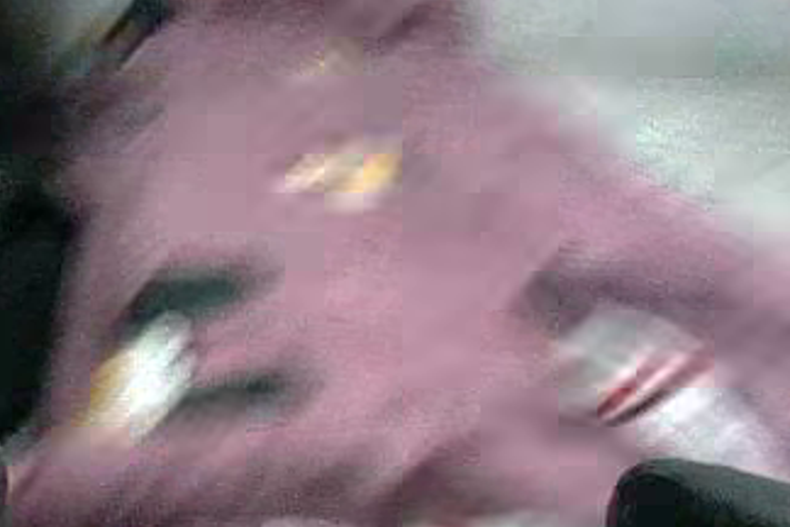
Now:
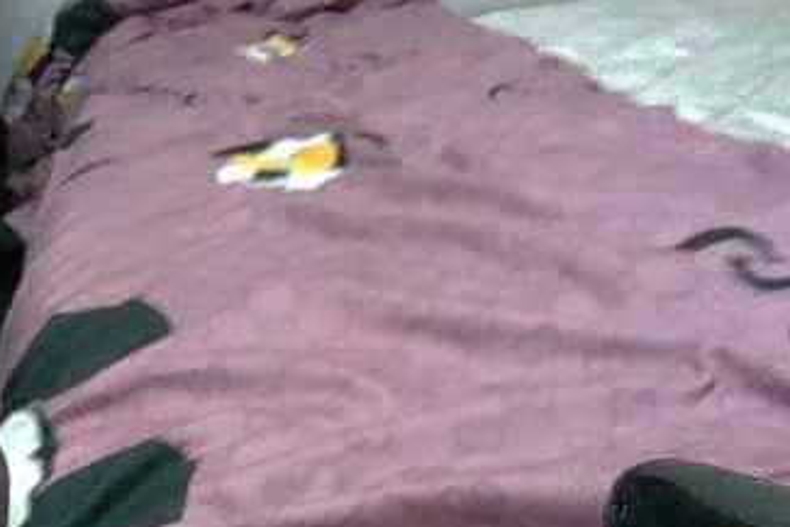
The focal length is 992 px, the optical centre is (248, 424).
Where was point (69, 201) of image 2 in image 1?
[150, 171]
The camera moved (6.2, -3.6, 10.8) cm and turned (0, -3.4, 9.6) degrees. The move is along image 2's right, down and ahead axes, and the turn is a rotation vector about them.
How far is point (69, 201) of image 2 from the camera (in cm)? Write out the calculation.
In image 1: (150, 171)
Lens distortion: small
Without the rotation = (150, 171) rotated by (0, 3.4, -9.6) degrees = (168, 187)
Disparity in x = 168 - 69 = 99 px
Pixels from centre = 168 - 248 = -80 px
Depth = (focal length * move right - pixels from centre * move ahead) / disparity = (992 * 6.2 - (-80) * 10.8) / 99 = (6150.4 - (-864)) / 99 = 7014.4 / 99 = 70.9 cm
